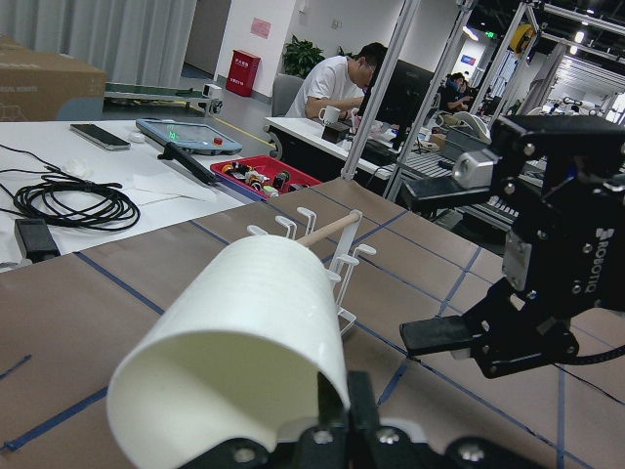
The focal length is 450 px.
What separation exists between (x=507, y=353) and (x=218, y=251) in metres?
0.599

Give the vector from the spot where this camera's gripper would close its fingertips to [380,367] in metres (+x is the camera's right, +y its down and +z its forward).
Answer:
(0.084, 0.137, 0.511)

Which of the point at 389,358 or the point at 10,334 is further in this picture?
the point at 389,358

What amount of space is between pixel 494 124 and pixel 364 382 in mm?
152

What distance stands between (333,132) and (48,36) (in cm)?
254.2

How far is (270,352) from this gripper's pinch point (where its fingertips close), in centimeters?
3.6

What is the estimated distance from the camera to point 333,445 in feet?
0.361

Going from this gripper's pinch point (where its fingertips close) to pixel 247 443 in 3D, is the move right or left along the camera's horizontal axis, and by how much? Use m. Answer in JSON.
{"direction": "left", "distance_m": 0.028}

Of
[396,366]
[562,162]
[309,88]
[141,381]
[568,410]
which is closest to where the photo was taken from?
[141,381]

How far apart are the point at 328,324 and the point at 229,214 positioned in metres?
0.820

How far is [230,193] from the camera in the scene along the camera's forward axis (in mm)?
1239

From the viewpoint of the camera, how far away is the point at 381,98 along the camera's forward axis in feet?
4.358

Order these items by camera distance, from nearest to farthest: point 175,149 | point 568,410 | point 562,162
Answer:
point 562,162 → point 568,410 → point 175,149

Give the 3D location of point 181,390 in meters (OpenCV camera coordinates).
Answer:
(-0.049, 0.057, 0.167)

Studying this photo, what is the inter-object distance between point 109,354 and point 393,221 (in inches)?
35.05

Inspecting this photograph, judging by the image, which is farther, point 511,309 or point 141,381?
point 511,309

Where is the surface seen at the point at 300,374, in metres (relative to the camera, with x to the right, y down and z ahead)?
(-0.006, 0.055, 0.181)

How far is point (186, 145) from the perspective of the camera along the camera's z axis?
1.364 m

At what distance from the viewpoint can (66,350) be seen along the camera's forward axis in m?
0.509

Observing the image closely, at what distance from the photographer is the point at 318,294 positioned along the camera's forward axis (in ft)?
0.579

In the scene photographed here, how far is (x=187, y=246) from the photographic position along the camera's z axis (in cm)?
78.8

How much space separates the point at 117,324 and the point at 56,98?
271.8cm

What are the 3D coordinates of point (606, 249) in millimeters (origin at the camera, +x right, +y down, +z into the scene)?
(156, 7, 242)

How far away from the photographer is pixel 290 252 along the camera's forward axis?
0.639ft

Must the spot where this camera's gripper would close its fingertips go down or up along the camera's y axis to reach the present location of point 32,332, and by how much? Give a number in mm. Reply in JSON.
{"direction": "down", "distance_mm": 52}

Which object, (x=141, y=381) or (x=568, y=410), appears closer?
(x=141, y=381)

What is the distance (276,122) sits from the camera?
7.543ft
